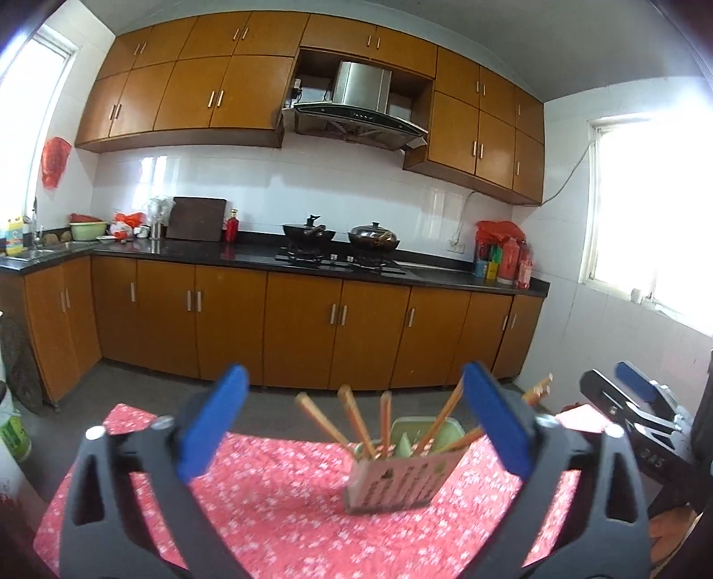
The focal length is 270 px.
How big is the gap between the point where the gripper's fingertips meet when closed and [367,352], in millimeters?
1437

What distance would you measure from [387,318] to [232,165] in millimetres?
1450

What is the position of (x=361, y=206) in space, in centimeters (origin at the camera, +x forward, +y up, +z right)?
(188.0, 59.6, 4.4)

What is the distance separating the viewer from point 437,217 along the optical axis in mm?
2018

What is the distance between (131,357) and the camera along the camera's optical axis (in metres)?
1.221

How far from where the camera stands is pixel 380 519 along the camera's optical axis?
0.282 m

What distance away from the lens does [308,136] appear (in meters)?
1.681

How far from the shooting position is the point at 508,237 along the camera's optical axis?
1849 mm

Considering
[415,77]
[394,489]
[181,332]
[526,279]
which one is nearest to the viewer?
[394,489]

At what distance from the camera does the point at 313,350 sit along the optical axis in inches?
57.44

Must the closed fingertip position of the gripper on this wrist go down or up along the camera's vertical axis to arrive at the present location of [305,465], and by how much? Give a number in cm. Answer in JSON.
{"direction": "down", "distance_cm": 24.5}

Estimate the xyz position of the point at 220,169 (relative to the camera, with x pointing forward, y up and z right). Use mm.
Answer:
(1607, 842, -939)

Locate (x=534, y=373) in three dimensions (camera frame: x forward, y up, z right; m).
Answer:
(1.756, -0.646, 1.407)

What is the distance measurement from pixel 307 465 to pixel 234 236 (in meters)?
1.619

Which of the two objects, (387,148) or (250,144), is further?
(387,148)

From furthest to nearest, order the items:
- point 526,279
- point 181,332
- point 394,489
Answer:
point 526,279
point 181,332
point 394,489

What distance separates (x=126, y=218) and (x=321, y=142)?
1532 mm

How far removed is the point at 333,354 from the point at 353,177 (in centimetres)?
120.5

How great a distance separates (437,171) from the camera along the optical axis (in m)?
1.735

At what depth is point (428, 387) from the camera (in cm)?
178.7

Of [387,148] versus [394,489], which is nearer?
[394,489]

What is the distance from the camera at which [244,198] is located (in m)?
1.694

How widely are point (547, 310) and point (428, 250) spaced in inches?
41.90

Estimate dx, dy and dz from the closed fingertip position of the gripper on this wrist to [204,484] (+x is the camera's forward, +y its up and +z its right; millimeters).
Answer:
(145, -244, -217)

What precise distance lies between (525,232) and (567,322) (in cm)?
87.9

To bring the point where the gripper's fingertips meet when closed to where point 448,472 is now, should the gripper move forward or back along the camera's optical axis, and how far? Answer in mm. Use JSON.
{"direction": "forward", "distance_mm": 155}
